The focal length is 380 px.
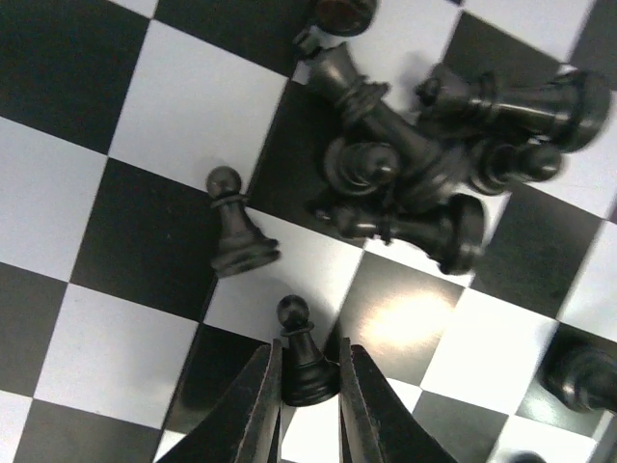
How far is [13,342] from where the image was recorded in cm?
9.0

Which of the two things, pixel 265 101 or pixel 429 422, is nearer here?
pixel 265 101

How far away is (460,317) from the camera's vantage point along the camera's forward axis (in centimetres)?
10.4

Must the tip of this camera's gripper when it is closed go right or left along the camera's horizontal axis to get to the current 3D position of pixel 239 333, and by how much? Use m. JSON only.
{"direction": "left", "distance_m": 0.019}

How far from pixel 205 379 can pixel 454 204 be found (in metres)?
0.07

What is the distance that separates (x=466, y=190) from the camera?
0.10 meters

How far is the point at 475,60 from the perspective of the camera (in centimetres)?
9.2

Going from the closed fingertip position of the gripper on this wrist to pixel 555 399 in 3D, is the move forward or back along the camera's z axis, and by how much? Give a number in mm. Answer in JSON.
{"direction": "forward", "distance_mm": 18}

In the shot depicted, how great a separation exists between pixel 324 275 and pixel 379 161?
0.04 m

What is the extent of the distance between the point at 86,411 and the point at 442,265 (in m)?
0.10

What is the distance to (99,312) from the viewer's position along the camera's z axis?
0.09 meters

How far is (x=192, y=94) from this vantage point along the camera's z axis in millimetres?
85

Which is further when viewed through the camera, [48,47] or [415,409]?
[415,409]

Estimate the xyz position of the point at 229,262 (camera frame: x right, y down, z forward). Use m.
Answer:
(-0.017, 0.006, 0.081)

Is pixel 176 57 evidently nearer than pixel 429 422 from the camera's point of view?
Yes

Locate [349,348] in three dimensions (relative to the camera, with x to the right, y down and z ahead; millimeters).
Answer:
(9, 26, 86)

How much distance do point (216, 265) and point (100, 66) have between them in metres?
0.05

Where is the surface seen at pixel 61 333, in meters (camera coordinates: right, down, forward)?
(-0.060, 0.024, 0.091)

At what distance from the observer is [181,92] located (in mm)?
85

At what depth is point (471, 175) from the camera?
0.09 m

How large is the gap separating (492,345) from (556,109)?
0.211 ft

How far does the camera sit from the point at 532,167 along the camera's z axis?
0.08 metres

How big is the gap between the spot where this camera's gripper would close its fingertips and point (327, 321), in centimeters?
1.1

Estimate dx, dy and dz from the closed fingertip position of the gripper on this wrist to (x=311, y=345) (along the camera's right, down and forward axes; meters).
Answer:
(0.000, -0.006, -0.004)

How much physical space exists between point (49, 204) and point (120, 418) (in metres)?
0.06
